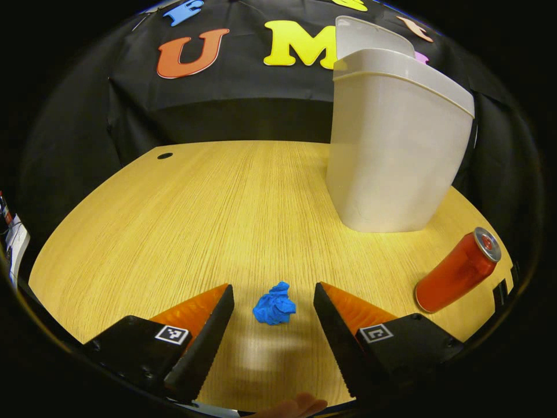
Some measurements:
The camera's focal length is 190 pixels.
Can you tell me which is farther away, the white bin at pixel [394, 145] or the point at [230, 321]?
(a) the white bin at pixel [394, 145] (b) the point at [230, 321]
-> a
Give me the depth of the counter at pixel [208, 215].
(a) 9.8 inches (b) 14.5 inches
-> a
is the camera less than 10 inches away from the point at [310, 114]
(a) No (b) Yes
-> a
Which object has the greater depth, the point at [163, 267] or the point at [219, 335]?
(a) the point at [219, 335] (b) the point at [163, 267]
-> b
What's the camera depth reading for the point at [214, 201]?
(a) 10.9 inches (b) 18.9 inches (c) 6.3 inches
-> a
